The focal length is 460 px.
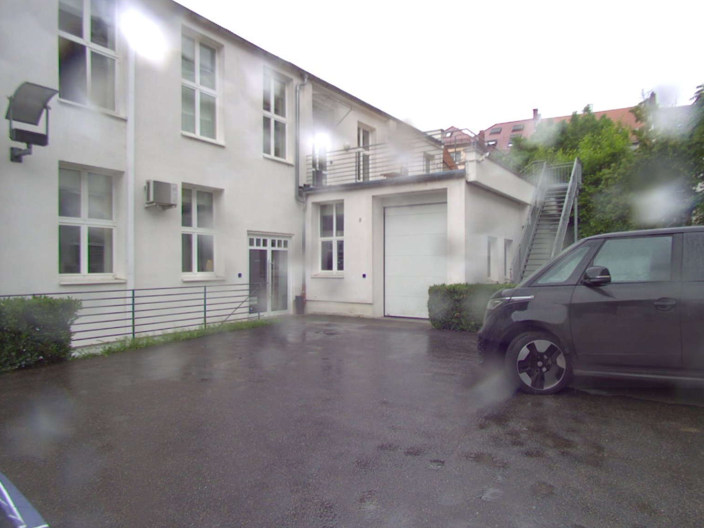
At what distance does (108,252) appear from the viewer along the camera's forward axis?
484 inches

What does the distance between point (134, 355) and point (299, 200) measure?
22.9 ft

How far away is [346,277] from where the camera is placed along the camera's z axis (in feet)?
47.1

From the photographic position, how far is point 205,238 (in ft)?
46.8

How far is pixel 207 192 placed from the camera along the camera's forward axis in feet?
42.1

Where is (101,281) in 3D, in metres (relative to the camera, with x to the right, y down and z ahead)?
(-5.52, 0.36, 10.31)

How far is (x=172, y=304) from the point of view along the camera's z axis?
11.4m

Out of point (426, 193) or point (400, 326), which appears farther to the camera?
point (426, 193)

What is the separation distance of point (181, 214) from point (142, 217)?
3.33ft

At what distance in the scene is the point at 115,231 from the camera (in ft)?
35.1

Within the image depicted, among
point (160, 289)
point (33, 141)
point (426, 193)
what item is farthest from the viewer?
point (426, 193)

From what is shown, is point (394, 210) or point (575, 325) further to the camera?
point (394, 210)

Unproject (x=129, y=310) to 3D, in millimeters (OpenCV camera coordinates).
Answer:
(-4984, 1016, 10441)

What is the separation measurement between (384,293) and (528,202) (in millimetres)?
6503

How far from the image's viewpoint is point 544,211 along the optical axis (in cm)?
1907

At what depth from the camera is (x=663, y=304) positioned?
4677 mm

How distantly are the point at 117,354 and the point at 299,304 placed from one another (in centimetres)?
574

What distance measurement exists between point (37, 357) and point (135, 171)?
5274 mm

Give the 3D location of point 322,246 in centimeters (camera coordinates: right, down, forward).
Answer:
(-100, -57, 1545)

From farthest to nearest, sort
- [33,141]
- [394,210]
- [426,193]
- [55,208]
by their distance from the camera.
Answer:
[394,210], [426,193], [55,208], [33,141]

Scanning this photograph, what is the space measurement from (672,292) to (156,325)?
10274 millimetres

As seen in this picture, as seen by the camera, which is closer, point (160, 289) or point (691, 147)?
point (160, 289)

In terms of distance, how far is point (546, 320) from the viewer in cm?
523
